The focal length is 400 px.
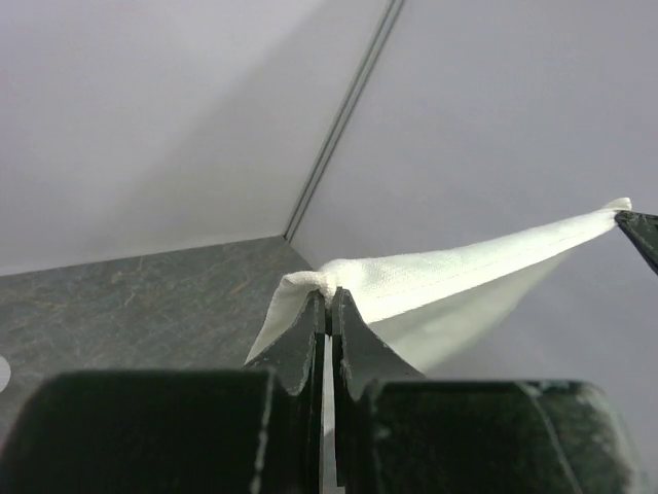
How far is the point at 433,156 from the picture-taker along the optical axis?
0.92m

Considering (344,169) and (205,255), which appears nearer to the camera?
(205,255)

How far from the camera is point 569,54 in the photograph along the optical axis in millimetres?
738

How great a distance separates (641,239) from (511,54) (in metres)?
0.53

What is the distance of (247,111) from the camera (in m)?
0.85

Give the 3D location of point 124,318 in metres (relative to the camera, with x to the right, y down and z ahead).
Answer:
(-0.387, 0.129, 0.739)

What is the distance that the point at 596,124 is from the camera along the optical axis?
726 mm

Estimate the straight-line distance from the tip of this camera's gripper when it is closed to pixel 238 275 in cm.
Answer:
85.7

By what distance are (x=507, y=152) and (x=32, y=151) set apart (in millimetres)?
854

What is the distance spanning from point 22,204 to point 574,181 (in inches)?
38.63

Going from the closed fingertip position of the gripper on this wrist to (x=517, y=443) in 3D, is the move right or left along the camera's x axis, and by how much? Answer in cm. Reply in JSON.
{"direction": "right", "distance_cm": 1.6}

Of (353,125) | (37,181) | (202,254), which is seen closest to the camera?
(37,181)

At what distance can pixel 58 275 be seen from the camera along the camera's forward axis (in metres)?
0.75

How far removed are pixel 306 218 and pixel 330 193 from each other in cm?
11.6

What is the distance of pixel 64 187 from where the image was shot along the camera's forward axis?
694 millimetres

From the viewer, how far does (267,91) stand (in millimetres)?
857

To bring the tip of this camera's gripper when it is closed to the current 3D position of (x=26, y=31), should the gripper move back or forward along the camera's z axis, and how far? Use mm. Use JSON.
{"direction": "forward", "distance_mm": 381}

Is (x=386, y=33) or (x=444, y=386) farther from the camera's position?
(x=386, y=33)

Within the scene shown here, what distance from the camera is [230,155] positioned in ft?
2.96

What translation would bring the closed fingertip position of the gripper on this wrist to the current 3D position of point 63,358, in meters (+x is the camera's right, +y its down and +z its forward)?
(-0.429, 0.156, 0.483)

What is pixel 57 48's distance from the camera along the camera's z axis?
56.3 centimetres

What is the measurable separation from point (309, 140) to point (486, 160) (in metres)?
0.44

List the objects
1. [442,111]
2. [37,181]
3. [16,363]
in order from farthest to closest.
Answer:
[442,111], [37,181], [16,363]

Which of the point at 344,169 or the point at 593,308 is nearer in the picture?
the point at 593,308

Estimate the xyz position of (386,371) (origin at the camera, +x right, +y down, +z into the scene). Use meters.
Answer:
(0.010, 0.024, 0.078)

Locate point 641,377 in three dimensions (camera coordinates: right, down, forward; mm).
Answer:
(562, 236, 731)

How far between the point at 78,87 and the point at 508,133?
0.78 meters
